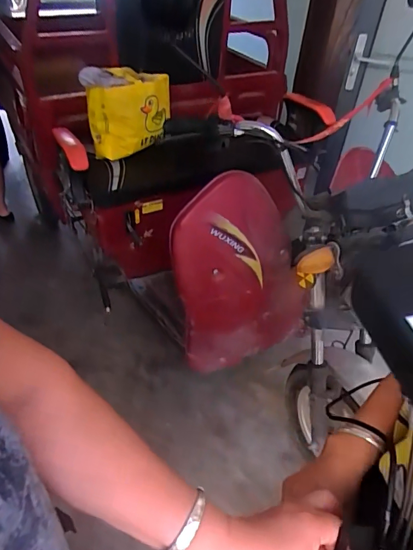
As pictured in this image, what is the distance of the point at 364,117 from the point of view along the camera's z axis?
41.88 inches

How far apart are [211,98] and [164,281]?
2.274ft

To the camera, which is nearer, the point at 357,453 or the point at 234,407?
the point at 357,453

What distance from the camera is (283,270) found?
112.3cm

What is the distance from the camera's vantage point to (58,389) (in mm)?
334

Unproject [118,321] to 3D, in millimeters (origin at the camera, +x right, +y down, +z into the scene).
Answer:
(-388, 206, 1791)

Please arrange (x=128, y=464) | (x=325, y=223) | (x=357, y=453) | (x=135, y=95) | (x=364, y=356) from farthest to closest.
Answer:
(x=135, y=95) → (x=364, y=356) → (x=325, y=223) → (x=357, y=453) → (x=128, y=464)

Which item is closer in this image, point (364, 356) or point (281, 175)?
point (364, 356)

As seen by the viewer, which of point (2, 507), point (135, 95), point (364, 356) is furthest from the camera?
point (135, 95)

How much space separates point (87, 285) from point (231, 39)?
1263 millimetres

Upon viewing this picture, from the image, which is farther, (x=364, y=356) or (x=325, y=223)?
(x=364, y=356)

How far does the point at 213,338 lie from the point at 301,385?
33.3 cm

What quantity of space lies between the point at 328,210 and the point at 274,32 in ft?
3.46

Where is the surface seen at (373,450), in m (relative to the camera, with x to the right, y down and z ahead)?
(0.180, 0.190, 0.442)

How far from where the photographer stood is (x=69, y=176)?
1327mm

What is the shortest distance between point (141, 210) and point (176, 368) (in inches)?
24.87

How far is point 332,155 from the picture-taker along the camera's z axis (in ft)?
4.84

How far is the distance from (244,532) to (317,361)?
771mm

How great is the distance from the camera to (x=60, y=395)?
0.33 meters

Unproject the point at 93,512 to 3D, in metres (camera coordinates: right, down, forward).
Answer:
(-0.094, 0.198, 0.325)

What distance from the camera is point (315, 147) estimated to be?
148.5 cm

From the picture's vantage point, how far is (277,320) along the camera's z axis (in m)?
1.22

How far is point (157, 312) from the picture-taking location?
4.638ft
